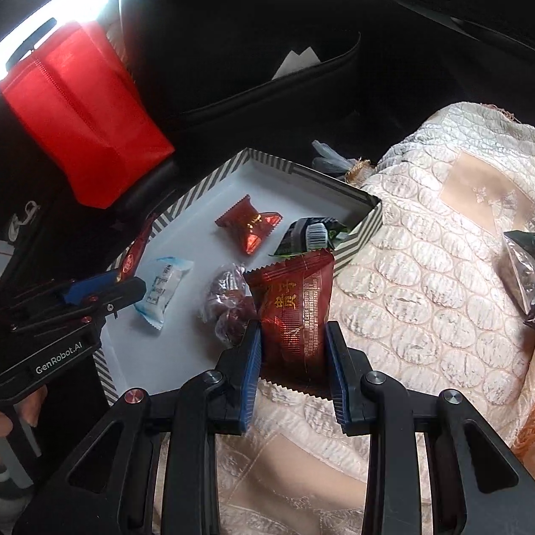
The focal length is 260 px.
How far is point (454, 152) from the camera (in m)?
0.275
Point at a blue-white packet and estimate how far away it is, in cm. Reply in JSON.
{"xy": [162, 274], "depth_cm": 26.4}
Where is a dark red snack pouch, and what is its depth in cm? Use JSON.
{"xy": [249, 226], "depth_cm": 26.6}
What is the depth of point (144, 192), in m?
0.347
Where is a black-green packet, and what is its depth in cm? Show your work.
Pixel: (307, 233)
Edges: (281, 240), (347, 228)
Span in the image = √((347 − 281)² + (240 − 228)²) = 67 px
True span ≈ 6.4 cm
Depth = focal length × true span / span in the image = 260 × 6.4 / 67 = 24.8 cm
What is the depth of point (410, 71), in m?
0.473
